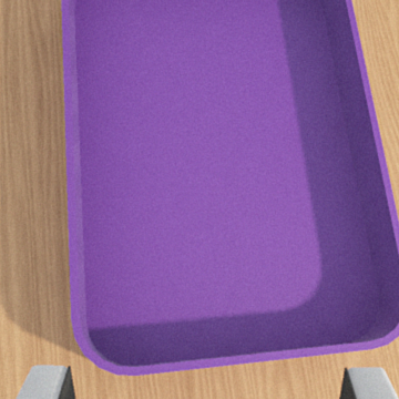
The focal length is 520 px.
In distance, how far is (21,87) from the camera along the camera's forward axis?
35.5cm

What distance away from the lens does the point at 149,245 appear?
1.081 feet

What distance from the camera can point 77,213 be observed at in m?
0.30

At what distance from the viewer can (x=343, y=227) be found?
1.139ft

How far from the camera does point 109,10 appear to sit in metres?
0.38

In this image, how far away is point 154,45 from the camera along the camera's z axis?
0.37 meters

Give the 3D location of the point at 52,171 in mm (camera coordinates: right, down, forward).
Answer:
(-96, -18, 340)

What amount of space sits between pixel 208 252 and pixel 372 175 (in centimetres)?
11.6

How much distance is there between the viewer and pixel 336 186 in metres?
0.35

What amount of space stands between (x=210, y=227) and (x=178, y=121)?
0.255ft

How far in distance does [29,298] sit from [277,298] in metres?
0.15

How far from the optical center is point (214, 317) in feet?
1.05

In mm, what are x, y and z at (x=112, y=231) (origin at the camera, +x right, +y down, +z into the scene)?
(-55, 20, 330)

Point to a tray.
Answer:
[225,185]
